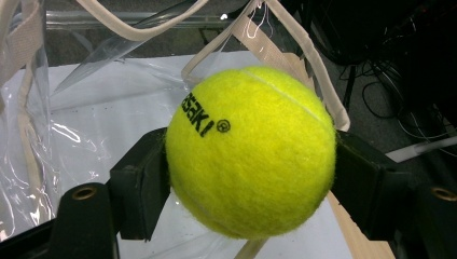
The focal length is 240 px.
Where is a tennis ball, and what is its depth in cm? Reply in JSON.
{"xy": [249, 138], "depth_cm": 6.9}
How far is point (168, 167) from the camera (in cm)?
8.8
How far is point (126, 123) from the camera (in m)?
0.313
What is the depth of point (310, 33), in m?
1.513
